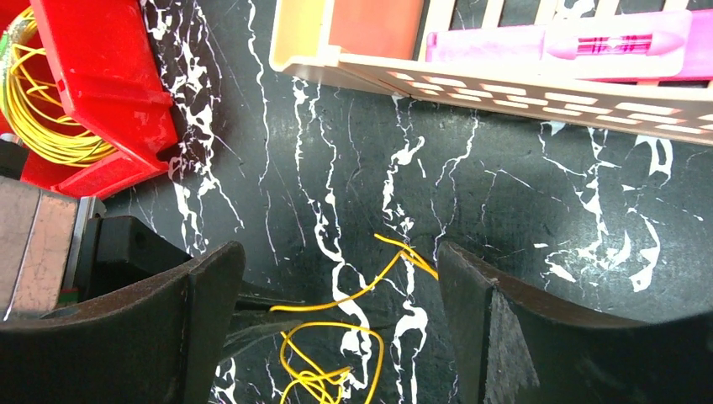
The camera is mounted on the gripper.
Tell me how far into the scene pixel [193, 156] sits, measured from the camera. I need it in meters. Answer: About 0.287 m.
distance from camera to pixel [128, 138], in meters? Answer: About 0.246 m.
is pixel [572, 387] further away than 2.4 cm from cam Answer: Yes.
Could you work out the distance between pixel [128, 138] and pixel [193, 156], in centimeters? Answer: About 4.9 cm.
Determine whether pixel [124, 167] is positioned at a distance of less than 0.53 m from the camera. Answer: Yes.
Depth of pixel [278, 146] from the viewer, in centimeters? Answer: About 24.9 cm.
